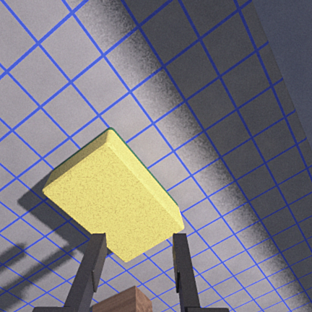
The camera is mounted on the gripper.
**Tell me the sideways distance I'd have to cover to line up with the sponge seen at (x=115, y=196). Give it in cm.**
left: 2.3

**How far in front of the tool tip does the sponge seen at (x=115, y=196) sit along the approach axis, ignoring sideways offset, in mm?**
50

